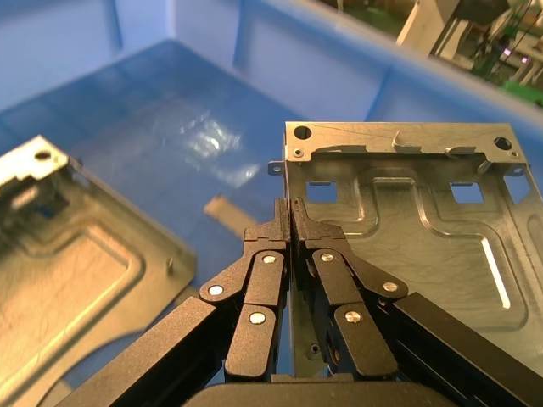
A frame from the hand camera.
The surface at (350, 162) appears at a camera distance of 19.1 cm.
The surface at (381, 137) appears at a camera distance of 19.0 cm.
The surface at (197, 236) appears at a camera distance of 25.8 cm.
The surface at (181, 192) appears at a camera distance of 27.9 cm.
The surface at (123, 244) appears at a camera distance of 24.1 cm.
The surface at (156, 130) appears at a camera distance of 31.5 cm.
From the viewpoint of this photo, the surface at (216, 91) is 35.9 cm away.
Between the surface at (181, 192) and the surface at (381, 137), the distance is 15.5 cm.
